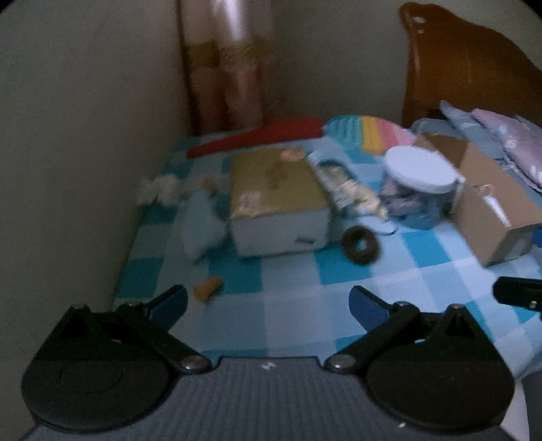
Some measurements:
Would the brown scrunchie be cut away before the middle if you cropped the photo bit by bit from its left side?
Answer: no
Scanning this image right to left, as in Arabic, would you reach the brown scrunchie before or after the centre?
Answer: before
